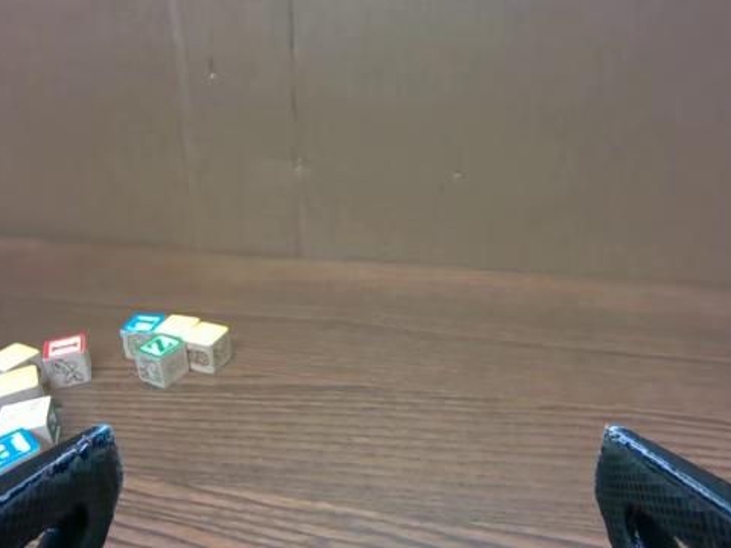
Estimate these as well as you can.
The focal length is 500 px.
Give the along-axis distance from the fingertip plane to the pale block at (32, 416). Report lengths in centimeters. The gripper's remaining advance to be level with the pale block at (32, 416) is 19 cm.
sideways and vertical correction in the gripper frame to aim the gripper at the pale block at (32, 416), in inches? The sideways and vertical offset from the gripper's axis to the pale block at (32, 416) is 9 in left and 6 in down.
